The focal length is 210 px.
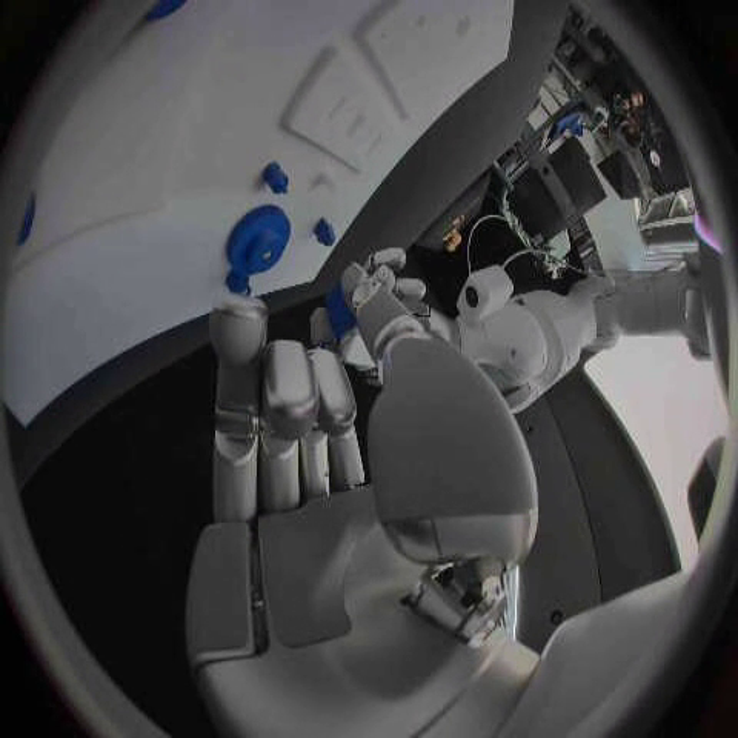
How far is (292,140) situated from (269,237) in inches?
2.57

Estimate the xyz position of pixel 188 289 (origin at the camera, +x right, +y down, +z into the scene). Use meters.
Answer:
(-0.150, -0.055, 0.138)

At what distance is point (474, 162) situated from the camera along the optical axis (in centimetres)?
34.5

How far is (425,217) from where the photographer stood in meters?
0.487

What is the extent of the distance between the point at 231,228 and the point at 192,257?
0.115 feet

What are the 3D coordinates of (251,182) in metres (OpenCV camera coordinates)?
(-0.078, -0.105, 0.112)

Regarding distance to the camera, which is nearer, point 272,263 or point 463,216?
point 272,263

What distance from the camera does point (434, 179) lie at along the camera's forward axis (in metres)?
0.319

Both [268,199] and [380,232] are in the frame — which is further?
[380,232]

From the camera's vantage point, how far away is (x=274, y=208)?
5.68 inches

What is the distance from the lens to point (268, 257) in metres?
0.167

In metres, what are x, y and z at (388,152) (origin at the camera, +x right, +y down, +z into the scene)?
(0.028, -0.189, 0.180)

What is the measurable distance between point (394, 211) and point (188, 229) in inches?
13.29

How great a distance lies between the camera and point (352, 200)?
8.71 inches

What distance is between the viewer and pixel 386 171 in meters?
0.210

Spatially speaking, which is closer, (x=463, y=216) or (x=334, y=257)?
(x=334, y=257)

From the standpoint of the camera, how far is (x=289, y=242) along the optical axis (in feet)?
0.670

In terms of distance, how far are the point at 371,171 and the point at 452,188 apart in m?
0.361

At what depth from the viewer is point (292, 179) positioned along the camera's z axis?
137 millimetres

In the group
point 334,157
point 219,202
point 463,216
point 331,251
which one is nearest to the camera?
point 219,202

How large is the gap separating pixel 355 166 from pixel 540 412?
82.01 inches

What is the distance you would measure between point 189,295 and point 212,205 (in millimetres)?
77

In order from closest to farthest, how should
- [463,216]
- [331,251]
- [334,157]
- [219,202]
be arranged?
[219,202]
[334,157]
[331,251]
[463,216]
